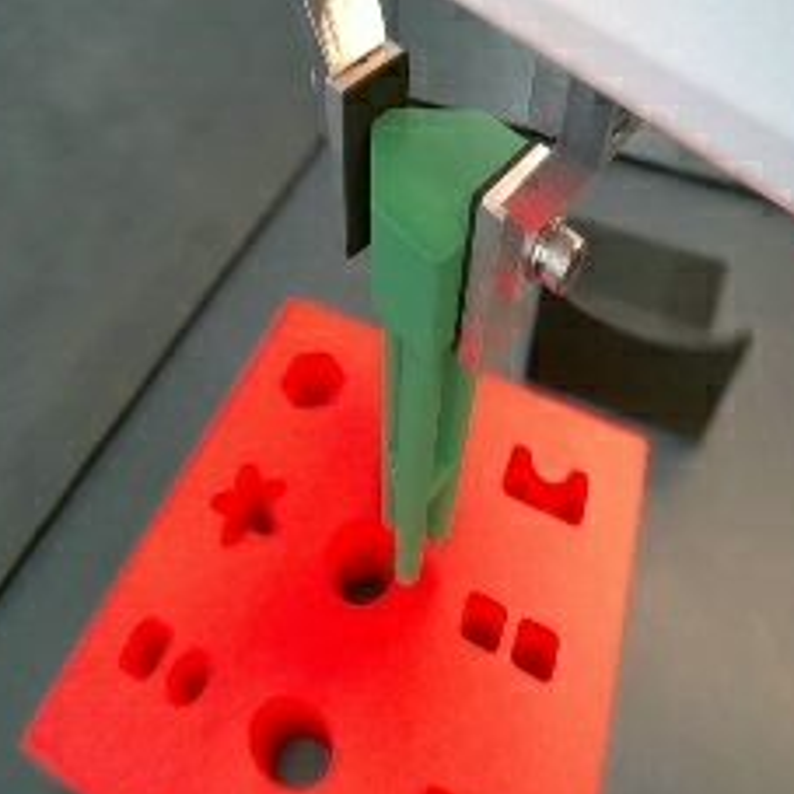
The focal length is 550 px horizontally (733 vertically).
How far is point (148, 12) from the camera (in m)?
0.400
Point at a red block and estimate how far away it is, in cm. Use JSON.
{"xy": [260, 610], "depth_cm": 25.7}
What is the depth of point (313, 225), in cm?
48.2
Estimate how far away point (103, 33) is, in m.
0.376
